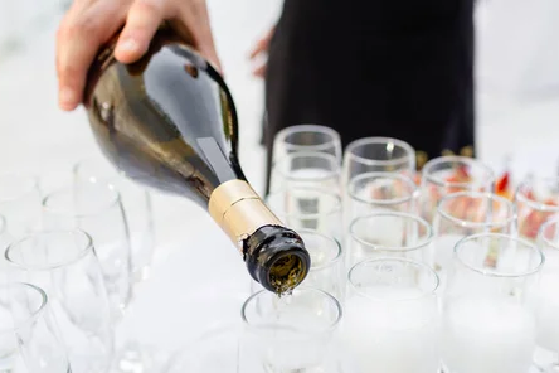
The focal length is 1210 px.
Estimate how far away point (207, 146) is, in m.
0.71
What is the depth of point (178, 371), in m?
0.76
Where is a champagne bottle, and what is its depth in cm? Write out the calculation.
Pixel: (188, 148)
Edges: (107, 44), (296, 284)
Span in the image = √((296 − 107)² + (284 − 44)²) = 305 px
True span ≈ 18.5 cm
Distance = focal length × true span ÷ span in the image = 1210 × 18.5 ÷ 305 = 73.4 cm
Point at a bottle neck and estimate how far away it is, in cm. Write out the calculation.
Pixel: (239, 211)
Edges: (215, 189), (282, 226)
Span in the image = √((282 − 215)² + (226 − 189)²) = 77 px
True span ≈ 3.8 cm
Distance = focal length × true span ÷ span in the image = 1210 × 3.8 ÷ 77 = 59.7 cm
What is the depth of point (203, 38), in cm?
81.9
